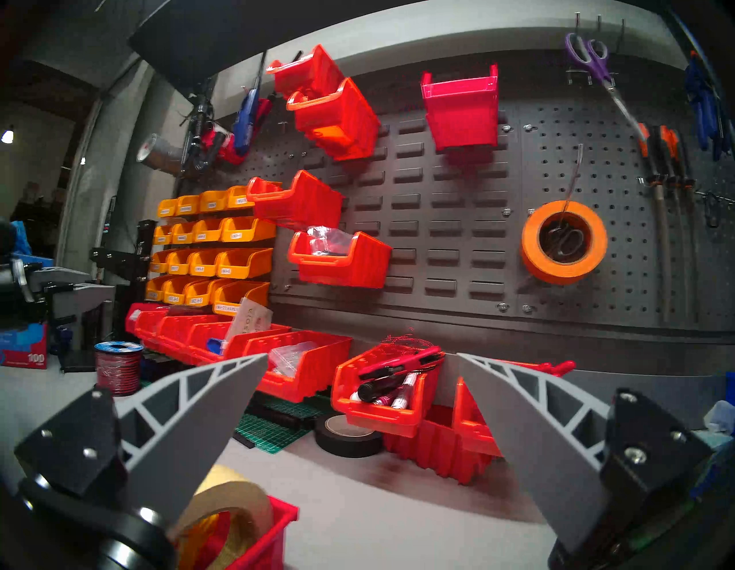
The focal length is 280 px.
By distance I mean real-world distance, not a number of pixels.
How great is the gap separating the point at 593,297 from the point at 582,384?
0.127 meters

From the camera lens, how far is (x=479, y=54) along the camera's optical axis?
0.473 metres

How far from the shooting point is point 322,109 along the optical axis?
1.359 ft

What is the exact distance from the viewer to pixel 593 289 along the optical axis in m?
0.370

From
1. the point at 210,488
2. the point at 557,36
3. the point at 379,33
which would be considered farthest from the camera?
the point at 379,33

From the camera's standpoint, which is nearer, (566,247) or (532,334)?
(566,247)

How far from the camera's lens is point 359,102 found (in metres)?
0.444

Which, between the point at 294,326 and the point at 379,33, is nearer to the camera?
the point at 294,326

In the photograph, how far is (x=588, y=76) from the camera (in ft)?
1.258

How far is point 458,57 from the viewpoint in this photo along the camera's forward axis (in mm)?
489

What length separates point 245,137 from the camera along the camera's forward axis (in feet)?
1.732

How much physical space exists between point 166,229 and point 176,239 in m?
0.109

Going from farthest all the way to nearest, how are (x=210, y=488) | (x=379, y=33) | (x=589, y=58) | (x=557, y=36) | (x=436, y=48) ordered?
(x=379, y=33) > (x=436, y=48) > (x=557, y=36) > (x=589, y=58) > (x=210, y=488)

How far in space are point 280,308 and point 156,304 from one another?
34.5 cm

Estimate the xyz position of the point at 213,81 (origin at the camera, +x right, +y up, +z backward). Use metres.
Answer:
(-0.523, 0.706, -0.861)

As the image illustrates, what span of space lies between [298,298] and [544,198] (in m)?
0.484

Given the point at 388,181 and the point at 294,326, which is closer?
the point at 388,181

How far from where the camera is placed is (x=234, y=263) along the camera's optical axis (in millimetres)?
609

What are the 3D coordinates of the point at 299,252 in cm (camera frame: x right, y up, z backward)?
(-9.1, 4.4, -40.6)

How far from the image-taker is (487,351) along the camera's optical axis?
0.435 metres

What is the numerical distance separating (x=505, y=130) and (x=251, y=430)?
653mm

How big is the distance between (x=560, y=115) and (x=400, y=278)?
394 millimetres

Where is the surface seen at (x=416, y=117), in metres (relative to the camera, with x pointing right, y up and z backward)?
(0.104, 0.317, -0.512)
